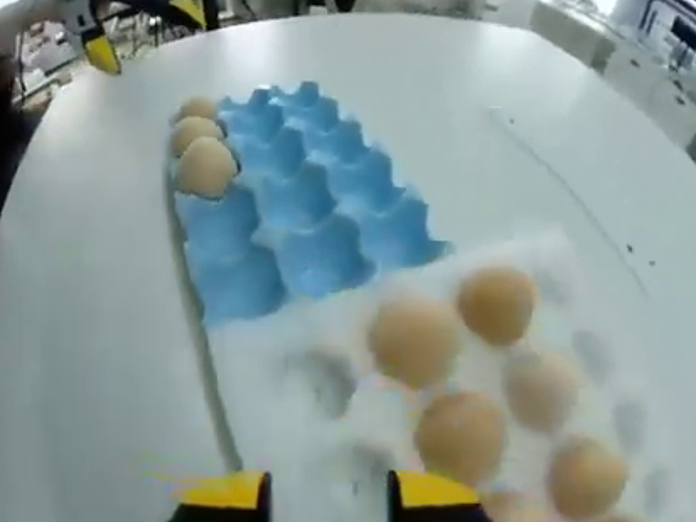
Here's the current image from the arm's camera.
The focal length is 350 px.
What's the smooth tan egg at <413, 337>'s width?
It measures about 4.1 centimeters.

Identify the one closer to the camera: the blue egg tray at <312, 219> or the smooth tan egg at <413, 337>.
The nearer one is the smooth tan egg.

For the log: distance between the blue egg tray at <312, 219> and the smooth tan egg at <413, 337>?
Around 9.8 centimeters, point to point.

